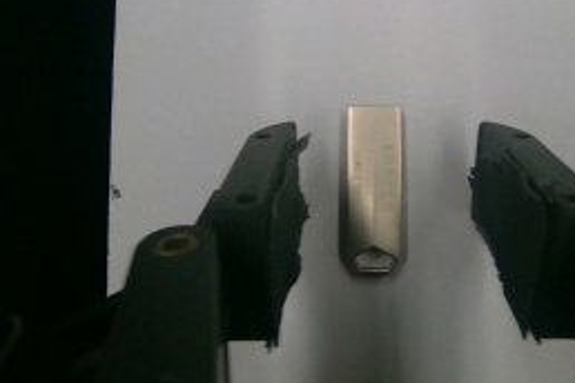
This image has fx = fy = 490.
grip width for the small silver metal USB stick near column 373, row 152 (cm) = 1.4
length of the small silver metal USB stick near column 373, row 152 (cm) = 3.8
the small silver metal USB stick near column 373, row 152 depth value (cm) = 11.4
